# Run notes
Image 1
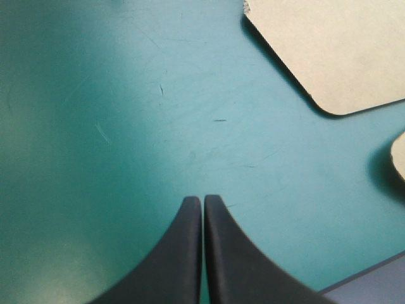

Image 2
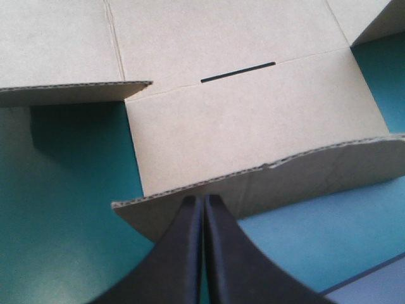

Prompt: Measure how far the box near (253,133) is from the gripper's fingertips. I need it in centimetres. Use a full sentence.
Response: The distance separating the box near (253,133) from the fingertips is 12.2cm.

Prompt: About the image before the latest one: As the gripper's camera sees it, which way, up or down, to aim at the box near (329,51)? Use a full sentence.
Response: To line up on the box near (329,51), the camera view shows the gripper should go up.

